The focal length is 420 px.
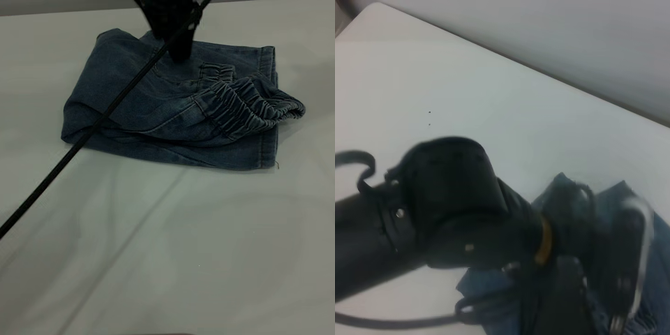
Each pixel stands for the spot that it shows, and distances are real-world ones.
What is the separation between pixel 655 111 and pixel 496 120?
0.795 feet

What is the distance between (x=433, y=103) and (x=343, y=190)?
0.681ft

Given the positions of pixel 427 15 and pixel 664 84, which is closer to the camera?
pixel 664 84

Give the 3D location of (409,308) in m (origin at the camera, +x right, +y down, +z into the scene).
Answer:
(-0.124, 0.190, 0.579)

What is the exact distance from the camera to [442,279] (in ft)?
1.91

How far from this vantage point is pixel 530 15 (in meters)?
0.62

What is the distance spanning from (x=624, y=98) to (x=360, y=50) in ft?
1.75

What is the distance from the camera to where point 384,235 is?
0.25 meters

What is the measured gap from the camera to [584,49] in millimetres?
607

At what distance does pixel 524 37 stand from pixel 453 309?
42.3 cm

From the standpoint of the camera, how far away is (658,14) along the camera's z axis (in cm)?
46.1

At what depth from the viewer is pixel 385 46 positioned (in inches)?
33.41

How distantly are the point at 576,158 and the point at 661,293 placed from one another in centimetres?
21.3

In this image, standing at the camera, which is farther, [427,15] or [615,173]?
[427,15]

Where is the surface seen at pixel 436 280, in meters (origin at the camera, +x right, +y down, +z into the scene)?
(-0.090, 0.154, 0.583)

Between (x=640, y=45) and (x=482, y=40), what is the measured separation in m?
0.34

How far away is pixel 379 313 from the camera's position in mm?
593

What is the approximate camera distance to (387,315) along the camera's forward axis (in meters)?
0.59

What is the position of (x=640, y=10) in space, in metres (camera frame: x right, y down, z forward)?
(0.153, -0.173, 0.470)

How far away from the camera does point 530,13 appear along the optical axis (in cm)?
61.2

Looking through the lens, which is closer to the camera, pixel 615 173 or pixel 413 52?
pixel 615 173
